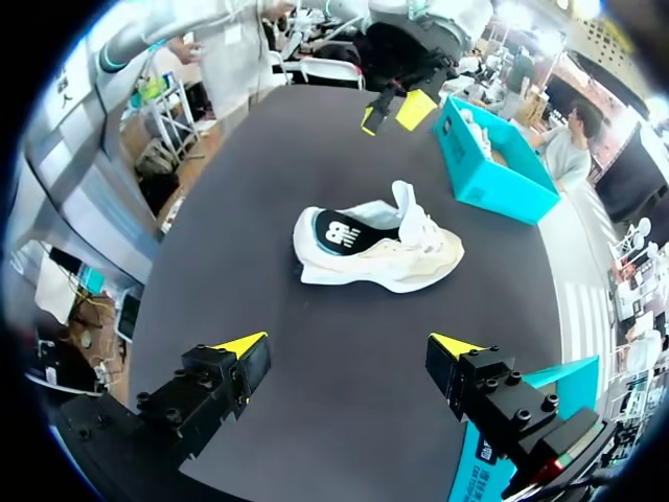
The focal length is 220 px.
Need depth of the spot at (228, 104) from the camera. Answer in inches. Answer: Around 27.5 inches.
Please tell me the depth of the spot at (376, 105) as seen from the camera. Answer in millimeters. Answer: Around 234 millimeters.
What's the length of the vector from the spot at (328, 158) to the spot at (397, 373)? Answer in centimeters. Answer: Around 47.6 centimeters.
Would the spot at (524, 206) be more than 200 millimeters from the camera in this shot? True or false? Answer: True.
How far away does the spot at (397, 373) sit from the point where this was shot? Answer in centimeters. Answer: Around 30.0 centimeters.
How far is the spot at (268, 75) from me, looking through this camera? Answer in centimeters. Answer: Around 76.7 centimeters.
